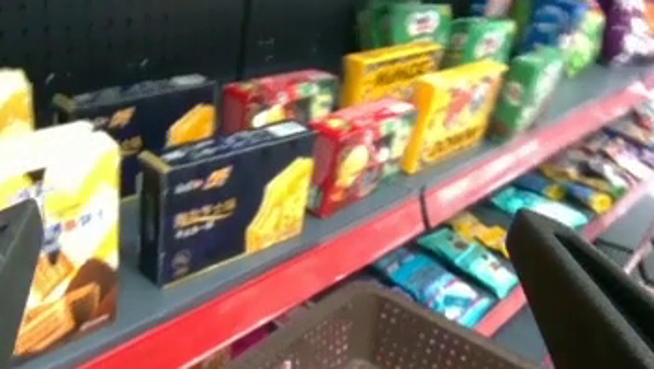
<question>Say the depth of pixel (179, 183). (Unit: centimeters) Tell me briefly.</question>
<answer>Pixel (179, 183) lies at roughly 42.3 centimeters from the camera.</answer>
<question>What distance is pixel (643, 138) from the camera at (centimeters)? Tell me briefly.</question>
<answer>Pixel (643, 138) lies at roughly 205.5 centimeters from the camera.</answer>
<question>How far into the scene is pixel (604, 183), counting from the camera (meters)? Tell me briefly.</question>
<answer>Measured from the camera, pixel (604, 183) is 1.719 meters away.</answer>
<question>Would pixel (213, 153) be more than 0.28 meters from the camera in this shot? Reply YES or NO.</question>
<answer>YES</answer>
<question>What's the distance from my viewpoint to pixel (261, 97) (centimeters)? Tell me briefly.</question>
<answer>The estimated depth of pixel (261, 97) from the camera is 62.6 centimeters.</answer>
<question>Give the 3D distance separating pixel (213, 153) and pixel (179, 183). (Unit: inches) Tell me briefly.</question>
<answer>The distance from pixel (213, 153) to pixel (179, 183) is 1.5 inches.</answer>
